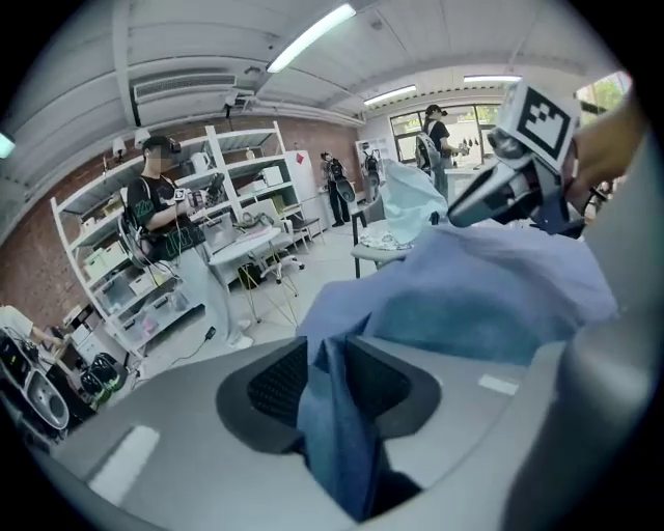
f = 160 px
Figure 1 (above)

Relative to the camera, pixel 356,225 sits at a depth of 1.00 m.
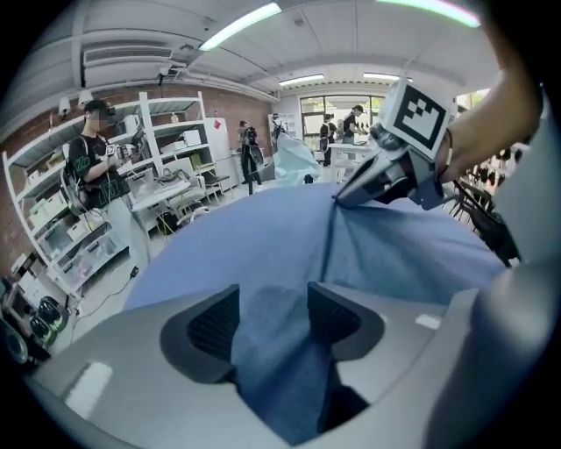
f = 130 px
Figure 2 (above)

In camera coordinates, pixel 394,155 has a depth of 0.13 m.
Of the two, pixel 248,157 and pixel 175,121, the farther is pixel 248,157.
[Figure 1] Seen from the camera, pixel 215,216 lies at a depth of 1.67 m.
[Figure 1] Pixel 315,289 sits 1.47 m from the camera.
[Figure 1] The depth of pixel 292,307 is 1.31 m.
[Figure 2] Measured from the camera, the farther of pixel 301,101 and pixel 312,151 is pixel 301,101.
